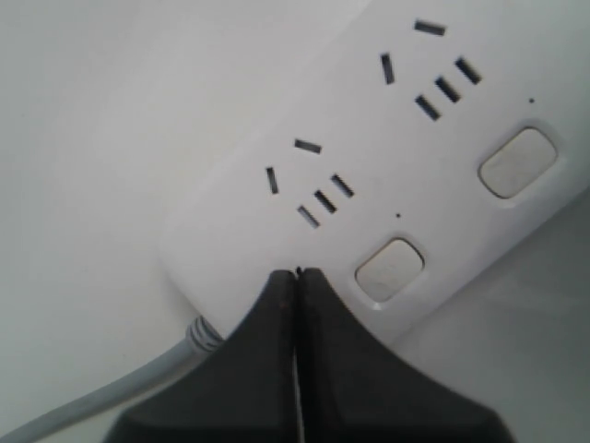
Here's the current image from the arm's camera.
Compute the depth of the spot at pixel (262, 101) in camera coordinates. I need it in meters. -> 0.142 m
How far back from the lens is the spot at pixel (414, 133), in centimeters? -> 11.1 cm
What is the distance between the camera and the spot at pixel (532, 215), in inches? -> 4.4 in
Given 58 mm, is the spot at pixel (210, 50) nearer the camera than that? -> no
